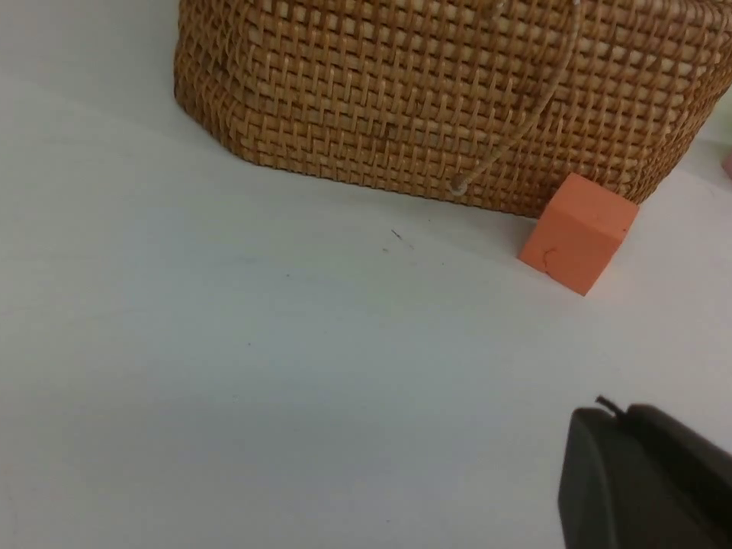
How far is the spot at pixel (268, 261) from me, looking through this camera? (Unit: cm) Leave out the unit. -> 28.7
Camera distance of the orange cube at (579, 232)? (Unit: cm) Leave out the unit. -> 30.4
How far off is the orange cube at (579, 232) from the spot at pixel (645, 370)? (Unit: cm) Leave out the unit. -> 6.9
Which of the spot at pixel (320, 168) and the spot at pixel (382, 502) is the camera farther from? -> spot at pixel (320, 168)
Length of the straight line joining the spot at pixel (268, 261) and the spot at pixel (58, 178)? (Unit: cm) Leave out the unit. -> 9.4
